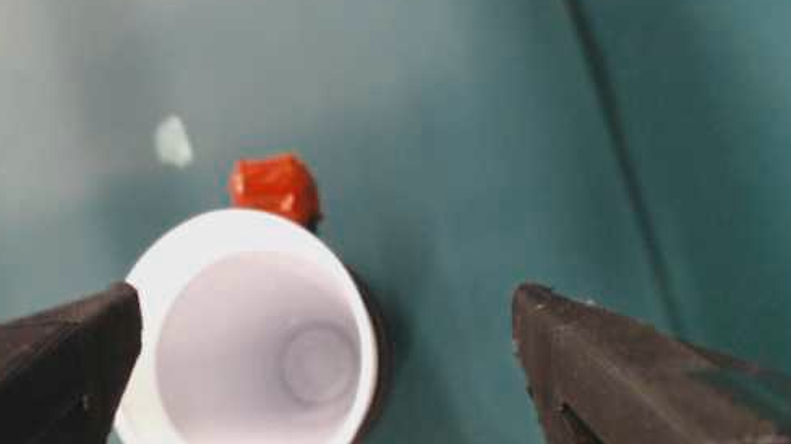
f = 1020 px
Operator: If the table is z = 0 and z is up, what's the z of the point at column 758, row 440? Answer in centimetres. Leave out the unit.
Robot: 28.6
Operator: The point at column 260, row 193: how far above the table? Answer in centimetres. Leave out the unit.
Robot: 6.7
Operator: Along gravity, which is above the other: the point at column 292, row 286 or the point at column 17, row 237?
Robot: point at column 292, row 286
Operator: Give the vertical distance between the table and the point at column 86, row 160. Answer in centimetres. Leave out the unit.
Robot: 0.0
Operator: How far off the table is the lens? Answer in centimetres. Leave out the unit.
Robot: 35.8
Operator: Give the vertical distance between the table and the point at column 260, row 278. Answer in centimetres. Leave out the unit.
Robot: 4.9
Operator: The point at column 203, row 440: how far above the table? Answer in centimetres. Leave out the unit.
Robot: 6.1
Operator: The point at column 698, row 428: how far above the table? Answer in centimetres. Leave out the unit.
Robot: 28.4
